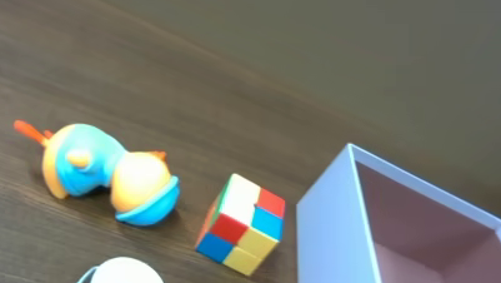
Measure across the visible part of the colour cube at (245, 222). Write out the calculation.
Actual span ≈ 6.6 cm
Edges: (223, 263), (263, 190)
Apparent span = sqrt((263 - 223)^2 + (263 - 190)^2) = 83 px
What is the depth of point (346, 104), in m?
0.651
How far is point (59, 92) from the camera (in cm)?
38.6
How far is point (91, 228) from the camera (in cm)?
29.2
